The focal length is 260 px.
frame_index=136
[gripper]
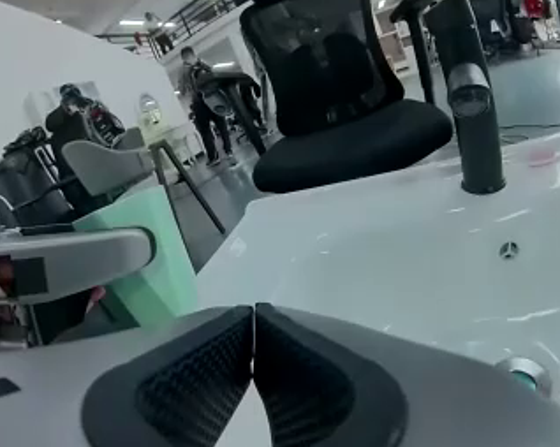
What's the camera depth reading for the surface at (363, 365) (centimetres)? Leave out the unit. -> 7.6
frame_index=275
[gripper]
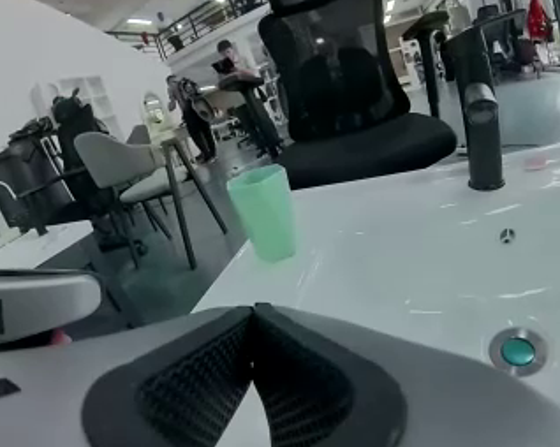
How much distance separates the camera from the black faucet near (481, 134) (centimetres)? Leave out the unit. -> 24.4
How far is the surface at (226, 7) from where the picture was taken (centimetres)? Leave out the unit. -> 432.4
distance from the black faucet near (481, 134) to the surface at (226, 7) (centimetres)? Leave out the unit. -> 610.9
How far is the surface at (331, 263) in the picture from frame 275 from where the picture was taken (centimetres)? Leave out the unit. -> 26.9
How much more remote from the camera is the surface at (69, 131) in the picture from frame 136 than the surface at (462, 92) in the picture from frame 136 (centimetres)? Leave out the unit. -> 119.3
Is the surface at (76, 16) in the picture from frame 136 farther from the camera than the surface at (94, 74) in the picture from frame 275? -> Yes.
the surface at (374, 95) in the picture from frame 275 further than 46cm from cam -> Yes.
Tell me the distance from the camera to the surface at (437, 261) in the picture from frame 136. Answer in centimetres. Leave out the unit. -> 19.7
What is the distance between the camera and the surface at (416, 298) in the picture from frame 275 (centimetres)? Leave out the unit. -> 20.0
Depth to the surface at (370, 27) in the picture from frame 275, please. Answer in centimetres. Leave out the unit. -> 81.5
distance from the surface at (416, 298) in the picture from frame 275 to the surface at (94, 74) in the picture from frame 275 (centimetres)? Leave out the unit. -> 446.2
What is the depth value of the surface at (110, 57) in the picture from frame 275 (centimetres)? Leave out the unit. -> 317.1
